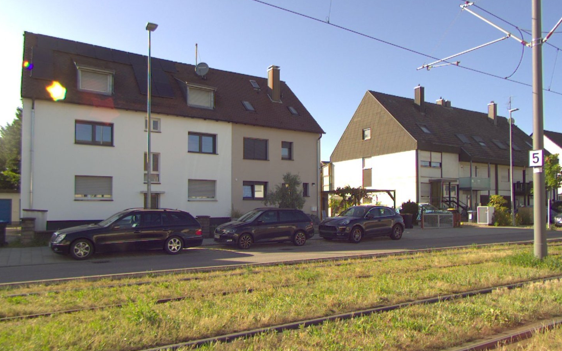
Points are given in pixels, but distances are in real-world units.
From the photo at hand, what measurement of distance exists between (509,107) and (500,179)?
13.2 m

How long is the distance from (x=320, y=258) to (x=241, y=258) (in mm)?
2208

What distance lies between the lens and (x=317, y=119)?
2924cm

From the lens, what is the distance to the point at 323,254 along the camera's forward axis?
1169 centimetres

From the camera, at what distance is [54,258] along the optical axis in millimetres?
10654

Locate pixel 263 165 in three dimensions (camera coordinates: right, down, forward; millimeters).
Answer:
(-1208, -615, 25939)

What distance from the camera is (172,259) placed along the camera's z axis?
10.4m

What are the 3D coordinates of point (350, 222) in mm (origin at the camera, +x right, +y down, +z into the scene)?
(2966, 1955, 16900)

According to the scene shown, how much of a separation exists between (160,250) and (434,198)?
93.4 feet

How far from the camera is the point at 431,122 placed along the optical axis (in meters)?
39.7

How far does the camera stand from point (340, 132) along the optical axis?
140 ft

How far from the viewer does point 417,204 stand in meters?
29.9

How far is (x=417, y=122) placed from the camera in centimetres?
3785

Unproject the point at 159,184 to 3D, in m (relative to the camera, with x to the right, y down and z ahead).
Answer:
(-7.06, 0.52, 21.98)

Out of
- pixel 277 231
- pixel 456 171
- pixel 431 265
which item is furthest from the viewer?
pixel 456 171

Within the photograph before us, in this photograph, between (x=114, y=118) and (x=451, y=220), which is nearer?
(x=114, y=118)

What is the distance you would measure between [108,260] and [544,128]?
62.3 metres

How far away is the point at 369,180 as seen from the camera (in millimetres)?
38703

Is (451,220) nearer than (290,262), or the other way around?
(290,262)

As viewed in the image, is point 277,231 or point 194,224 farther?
point 277,231

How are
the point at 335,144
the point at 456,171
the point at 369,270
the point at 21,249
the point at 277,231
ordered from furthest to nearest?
1. the point at 335,144
2. the point at 456,171
3. the point at 277,231
4. the point at 21,249
5. the point at 369,270

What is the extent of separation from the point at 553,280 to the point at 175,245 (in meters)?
10.0

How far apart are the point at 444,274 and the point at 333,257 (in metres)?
3.27
